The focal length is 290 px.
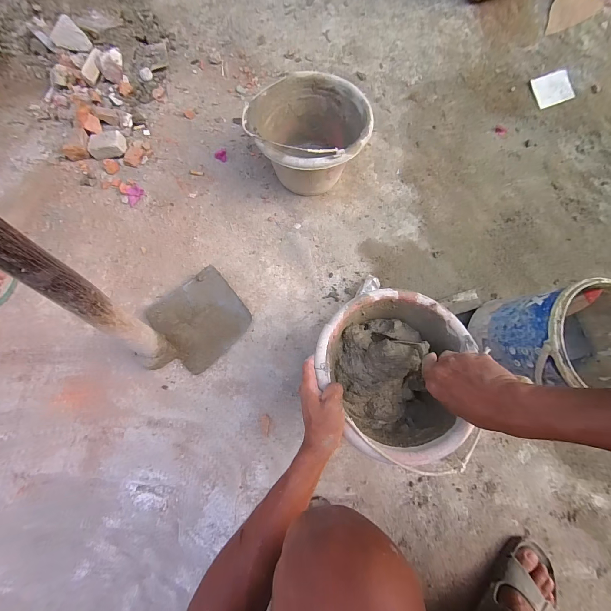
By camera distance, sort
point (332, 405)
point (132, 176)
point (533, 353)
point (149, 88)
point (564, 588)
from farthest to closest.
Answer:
point (149, 88), point (132, 176), point (564, 588), point (533, 353), point (332, 405)

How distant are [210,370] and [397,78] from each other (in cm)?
91.5

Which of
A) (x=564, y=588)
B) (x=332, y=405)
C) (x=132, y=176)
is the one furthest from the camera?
(x=132, y=176)

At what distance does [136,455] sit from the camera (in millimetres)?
534

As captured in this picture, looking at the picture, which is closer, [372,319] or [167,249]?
[372,319]

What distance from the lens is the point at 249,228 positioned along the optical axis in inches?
26.70

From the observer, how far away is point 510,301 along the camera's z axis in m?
0.52

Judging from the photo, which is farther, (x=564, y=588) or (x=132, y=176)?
(x=132, y=176)

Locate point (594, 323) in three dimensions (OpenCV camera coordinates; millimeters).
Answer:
(499, 30, 503)

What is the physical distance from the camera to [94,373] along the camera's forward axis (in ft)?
1.86

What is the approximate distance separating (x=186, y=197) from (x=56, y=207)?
11.18 inches

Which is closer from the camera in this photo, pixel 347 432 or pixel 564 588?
pixel 347 432

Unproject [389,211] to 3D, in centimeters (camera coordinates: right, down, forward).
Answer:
(20.5, -22.9, 71.1)

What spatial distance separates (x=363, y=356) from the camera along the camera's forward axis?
0.47 metres

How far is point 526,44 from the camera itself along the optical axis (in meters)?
0.81

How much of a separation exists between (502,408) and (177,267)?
62.4 centimetres

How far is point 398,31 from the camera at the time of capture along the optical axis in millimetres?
805

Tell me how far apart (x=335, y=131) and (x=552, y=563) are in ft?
3.11

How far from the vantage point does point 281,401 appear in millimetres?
567

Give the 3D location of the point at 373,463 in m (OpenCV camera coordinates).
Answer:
(0.127, 0.294, 0.542)

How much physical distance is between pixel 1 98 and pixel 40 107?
0.10 metres

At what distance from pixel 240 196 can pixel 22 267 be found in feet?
1.70

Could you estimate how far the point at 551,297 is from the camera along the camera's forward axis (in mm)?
440
